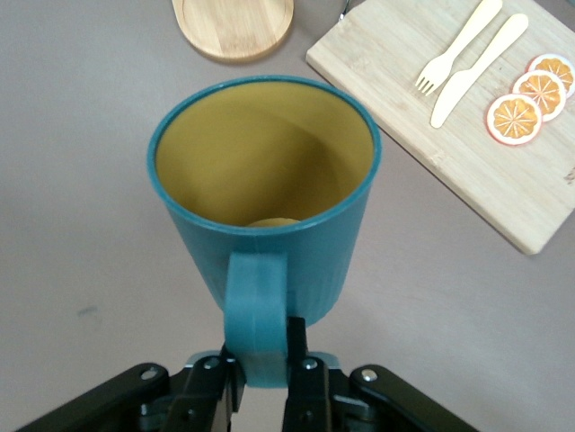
Query: Estimate the camera's range to the spot at (355,115). Report lengths in centimetres. Roughly is fine. Answer in JSON.
Result: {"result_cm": 13}
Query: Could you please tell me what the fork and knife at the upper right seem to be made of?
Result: Wood, or something wood-like
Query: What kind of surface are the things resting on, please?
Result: A plain, smooth grey surface
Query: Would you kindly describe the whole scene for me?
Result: A blue cup with a yellowish interior is in the middle of the view, with its handle at the black gripper at the bottom. At the upper right is a pale board with a fork, a knife and three orange citrus slices on it. Part of a round, wood-coloured object shows at the top, and everything is over a plain grey surface.
Query: Would you say the cup at (261,180) or the spot at (282,229) is farther from the camera? Answer in JSON.
Result: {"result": "cup at (261,180)"}
Query: Now find how far the cup at (261,180) is from the spot at (355,115). Report lengths in centimetres. Roughly is fine. Answer in JSON.
Result: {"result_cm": 6}
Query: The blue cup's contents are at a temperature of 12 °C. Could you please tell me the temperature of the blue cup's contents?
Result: 12 °C
